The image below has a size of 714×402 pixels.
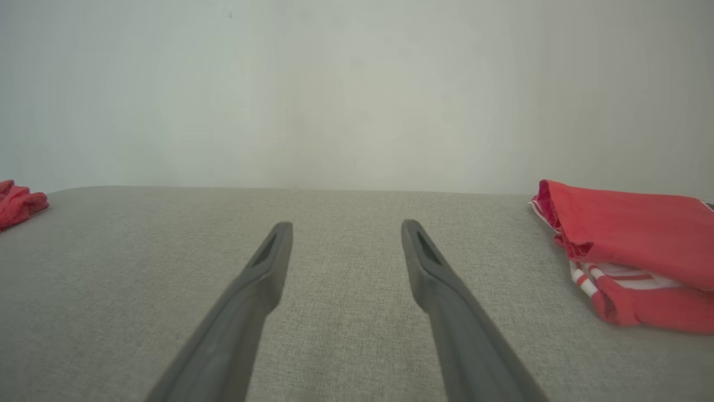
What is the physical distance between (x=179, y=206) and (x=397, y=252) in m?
0.29

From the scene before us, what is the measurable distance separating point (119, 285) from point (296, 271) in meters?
0.15

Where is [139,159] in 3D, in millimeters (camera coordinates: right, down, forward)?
(-504, -140, 614)

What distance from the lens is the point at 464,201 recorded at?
33.5 centimetres

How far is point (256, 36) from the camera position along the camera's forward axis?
0.45m

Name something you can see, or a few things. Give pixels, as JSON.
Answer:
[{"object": "crumpled garment", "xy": [17, 204]}]

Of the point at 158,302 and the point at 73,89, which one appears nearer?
the point at 158,302

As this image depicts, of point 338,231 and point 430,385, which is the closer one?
point 430,385

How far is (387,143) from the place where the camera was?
0.50m

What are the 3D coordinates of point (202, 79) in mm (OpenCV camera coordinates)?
(-291, -265, 503)

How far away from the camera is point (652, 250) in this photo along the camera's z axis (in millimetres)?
178

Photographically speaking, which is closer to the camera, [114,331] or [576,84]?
[114,331]

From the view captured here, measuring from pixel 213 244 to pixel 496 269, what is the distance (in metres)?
0.26

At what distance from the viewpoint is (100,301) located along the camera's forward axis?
20.6cm

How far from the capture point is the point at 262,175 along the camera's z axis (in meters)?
0.57

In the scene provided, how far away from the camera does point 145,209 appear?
1.150 feet

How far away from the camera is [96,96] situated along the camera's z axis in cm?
55.8

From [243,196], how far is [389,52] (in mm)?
317
